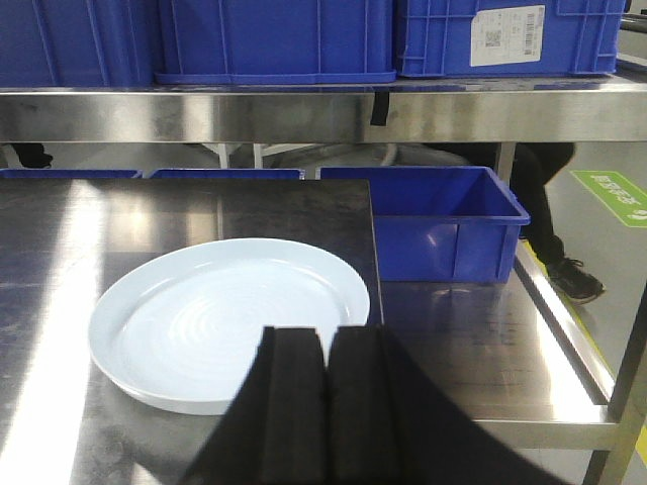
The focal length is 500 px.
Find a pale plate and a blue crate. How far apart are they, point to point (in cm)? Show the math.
Pale plate: pixel (176, 328), depth ≈ 34.5 cm
Blue crate: pixel (448, 221), depth ≈ 107.3 cm
Gap across the image ≈ 37.3 cm
Depth gap = 107.3 - 34.5 = 72.8 cm
Total distance = √(gap across the image² + depth gap²) = √(37.3² + 72.8²) = 81.8 cm
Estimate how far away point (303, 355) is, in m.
0.10
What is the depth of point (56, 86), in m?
0.64
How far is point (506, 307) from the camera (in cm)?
105.3
